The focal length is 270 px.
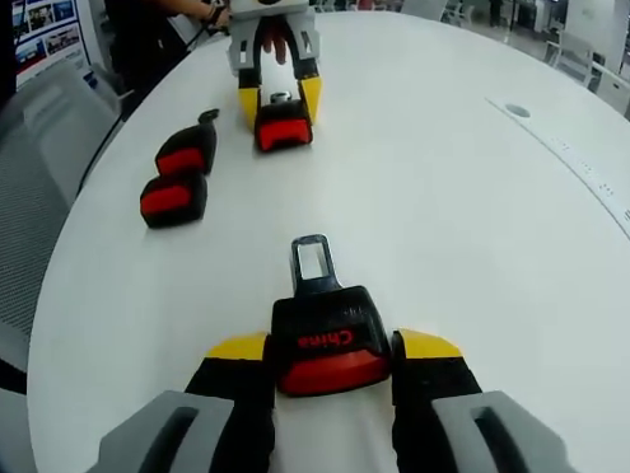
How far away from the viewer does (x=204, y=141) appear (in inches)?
8.48

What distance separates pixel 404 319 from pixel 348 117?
0.736ft

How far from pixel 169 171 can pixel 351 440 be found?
0.24 meters

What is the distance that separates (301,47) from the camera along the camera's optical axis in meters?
0.22

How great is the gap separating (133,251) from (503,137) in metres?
0.39

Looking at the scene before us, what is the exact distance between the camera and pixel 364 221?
0.18 metres

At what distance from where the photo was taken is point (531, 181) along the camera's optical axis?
0.644 feet

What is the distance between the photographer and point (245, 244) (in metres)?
0.17

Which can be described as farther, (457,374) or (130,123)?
(130,123)

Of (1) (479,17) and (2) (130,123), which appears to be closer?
(2) (130,123)

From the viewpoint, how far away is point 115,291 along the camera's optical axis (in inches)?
6.01

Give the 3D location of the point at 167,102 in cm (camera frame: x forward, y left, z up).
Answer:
(39.6, 27.6, 24.2)

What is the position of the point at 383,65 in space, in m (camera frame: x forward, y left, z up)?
(0.368, -0.112, 0.281)

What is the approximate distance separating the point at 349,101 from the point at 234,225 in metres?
0.22

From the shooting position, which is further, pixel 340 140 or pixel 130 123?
pixel 130 123

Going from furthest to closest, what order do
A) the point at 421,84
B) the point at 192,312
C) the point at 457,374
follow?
the point at 421,84 > the point at 192,312 > the point at 457,374

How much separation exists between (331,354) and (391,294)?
5.8cm

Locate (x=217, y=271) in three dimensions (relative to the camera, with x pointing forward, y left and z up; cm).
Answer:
(16.2, 6.2, -2.3)

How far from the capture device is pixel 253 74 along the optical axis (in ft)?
0.75

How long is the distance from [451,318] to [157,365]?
167 mm

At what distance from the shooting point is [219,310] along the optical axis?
14.4 cm

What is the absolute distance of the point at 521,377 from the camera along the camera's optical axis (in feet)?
0.33

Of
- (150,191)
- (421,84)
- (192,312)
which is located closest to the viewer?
(192,312)
